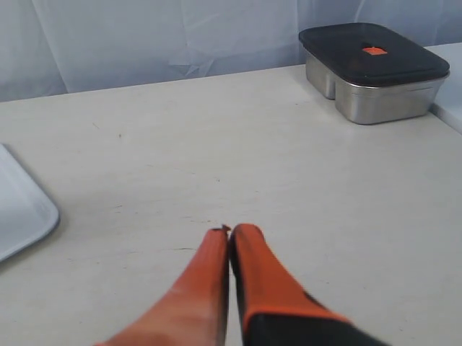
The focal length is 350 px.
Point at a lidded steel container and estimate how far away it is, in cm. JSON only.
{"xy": [375, 73], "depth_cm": 46.1}
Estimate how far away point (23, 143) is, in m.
0.515
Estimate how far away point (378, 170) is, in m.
0.411
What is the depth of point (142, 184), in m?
0.419
